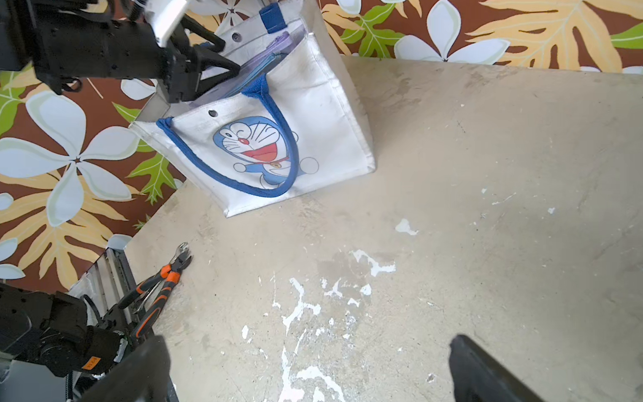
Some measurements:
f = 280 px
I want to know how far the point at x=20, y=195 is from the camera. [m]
0.553 m.
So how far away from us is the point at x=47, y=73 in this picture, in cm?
26.1 cm.
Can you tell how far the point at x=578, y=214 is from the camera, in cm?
33.1 cm.
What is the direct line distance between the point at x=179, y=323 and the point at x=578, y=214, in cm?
58.2 cm.
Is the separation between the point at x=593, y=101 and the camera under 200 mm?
No.
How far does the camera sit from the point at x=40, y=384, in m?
0.538 m.
